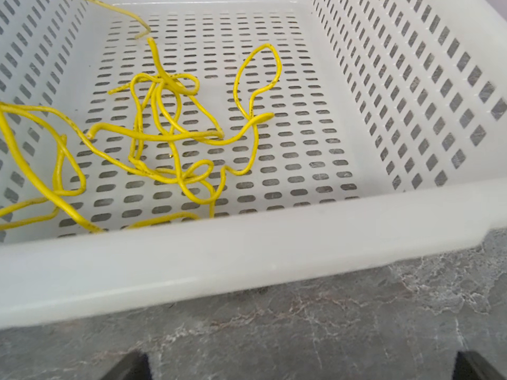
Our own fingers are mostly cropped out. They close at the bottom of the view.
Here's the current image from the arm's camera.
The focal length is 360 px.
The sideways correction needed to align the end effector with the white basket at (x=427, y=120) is 7 centimetres to the right.
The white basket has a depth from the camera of 18 centimetres.
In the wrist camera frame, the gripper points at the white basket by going up.
